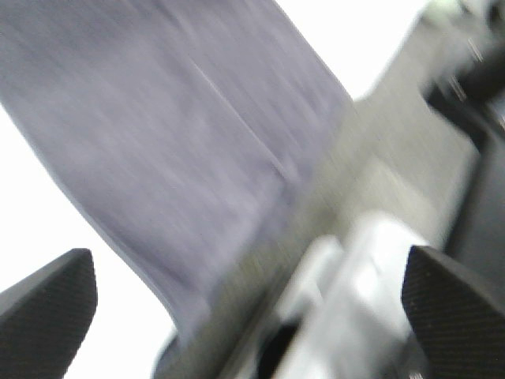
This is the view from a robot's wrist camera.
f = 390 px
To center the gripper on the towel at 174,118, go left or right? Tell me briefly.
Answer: The side of the gripper that the towel at 174,118 is on is the left.
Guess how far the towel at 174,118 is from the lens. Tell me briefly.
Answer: Along the camera's viewing axis, the towel at 174,118 is 15.2 inches out.
